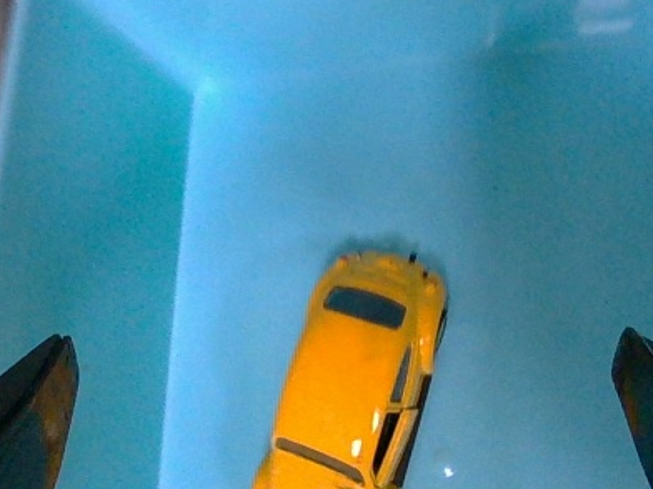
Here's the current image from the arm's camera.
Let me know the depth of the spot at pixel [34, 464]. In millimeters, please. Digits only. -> 85
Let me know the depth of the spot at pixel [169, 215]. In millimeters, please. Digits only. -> 270
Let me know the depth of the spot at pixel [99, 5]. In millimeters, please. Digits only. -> 219
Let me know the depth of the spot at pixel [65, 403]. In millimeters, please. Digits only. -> 96
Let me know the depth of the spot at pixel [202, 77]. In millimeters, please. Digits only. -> 281
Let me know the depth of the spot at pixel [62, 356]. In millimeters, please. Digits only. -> 93
